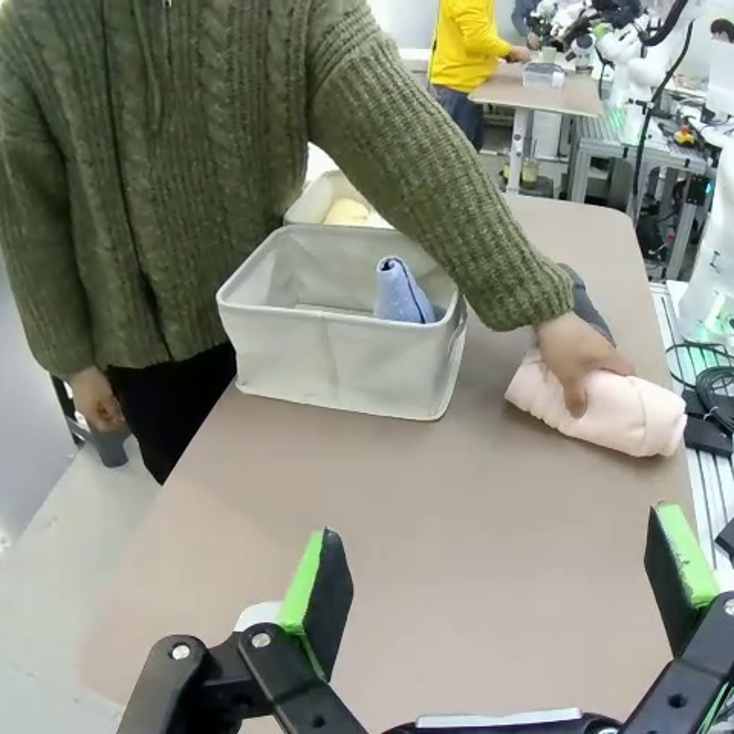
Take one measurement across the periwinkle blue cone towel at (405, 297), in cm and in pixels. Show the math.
True size ≈ 5.8 cm
Opposite edges: (404, 320), (408, 268)
Size in pixels = √((408 - 404)² + (320 - 268)²) = 52 px
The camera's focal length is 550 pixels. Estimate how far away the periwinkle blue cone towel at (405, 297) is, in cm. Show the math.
Distance = focal length × true size / size in pixels = 550 × 5.8 / 52 = 61.3 cm
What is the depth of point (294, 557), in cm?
51.6
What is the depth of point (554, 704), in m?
0.412
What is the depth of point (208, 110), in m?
0.538
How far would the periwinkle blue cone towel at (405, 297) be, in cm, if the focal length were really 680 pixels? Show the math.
Distance = focal length × true size / size in pixels = 680 × 5.8 / 52 = 75.8 cm
